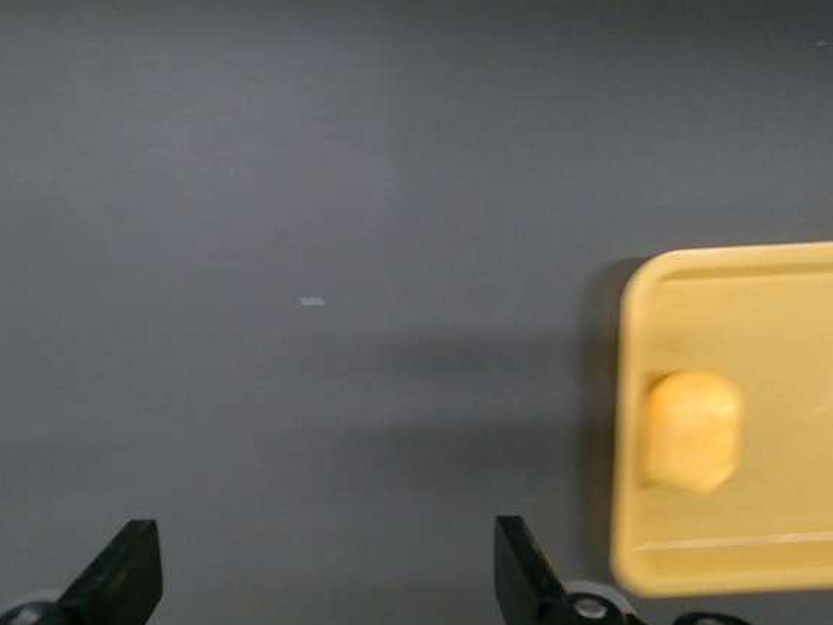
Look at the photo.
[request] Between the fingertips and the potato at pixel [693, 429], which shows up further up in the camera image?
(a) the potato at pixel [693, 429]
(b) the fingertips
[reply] (a)
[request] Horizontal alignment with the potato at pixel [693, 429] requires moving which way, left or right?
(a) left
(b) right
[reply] (b)
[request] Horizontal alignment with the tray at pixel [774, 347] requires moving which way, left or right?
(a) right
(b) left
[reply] (a)
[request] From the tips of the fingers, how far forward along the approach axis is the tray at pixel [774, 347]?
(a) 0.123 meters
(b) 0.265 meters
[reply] (b)
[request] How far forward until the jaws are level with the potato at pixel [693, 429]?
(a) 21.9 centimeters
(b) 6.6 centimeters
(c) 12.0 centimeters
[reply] (a)
